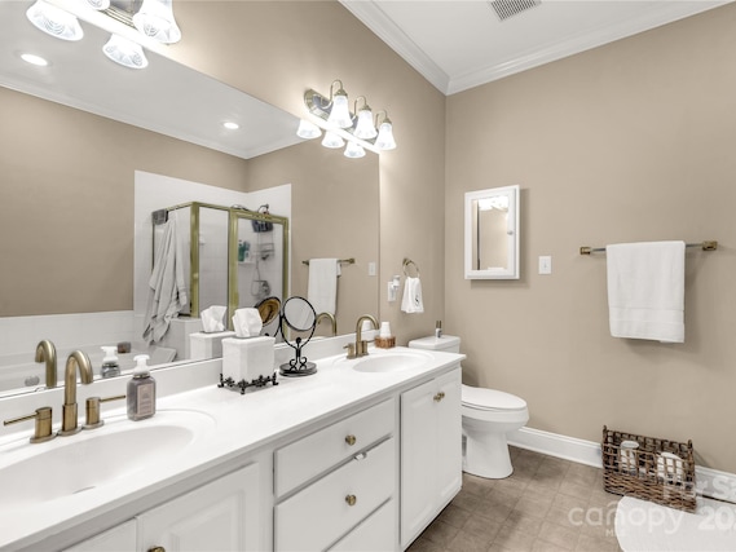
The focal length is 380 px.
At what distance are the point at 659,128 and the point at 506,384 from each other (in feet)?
6.01

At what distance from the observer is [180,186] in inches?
52.9

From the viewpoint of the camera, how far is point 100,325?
3.80 feet

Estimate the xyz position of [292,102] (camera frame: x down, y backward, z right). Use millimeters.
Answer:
(-810, -1772, -347)

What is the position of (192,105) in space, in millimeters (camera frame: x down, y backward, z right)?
(-626, -1404, -642)

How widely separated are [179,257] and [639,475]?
2.46 m

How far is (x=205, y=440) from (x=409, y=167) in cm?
209

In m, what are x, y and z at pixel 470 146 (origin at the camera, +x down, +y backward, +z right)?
(-0.97, -2.79, 0.77)

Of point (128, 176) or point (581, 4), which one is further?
point (581, 4)

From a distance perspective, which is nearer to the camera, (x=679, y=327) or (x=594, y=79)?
(x=679, y=327)

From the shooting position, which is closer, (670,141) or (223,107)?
(223,107)

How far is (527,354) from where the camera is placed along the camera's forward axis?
2.53 metres

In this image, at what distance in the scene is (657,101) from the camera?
2093 mm

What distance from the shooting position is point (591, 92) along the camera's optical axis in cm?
231

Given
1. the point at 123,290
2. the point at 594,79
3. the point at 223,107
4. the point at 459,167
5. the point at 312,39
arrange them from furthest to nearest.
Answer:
the point at 459,167, the point at 594,79, the point at 312,39, the point at 223,107, the point at 123,290

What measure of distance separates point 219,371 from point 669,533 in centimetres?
210

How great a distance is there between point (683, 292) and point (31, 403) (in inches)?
107

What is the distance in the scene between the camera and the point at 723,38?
1910 millimetres

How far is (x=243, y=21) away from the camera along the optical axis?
156 centimetres

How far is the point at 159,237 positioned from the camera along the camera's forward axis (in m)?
1.28

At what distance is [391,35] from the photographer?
230 cm

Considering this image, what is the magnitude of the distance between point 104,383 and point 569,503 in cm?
215

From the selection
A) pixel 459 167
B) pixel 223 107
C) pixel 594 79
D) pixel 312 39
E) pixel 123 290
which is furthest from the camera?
pixel 459 167
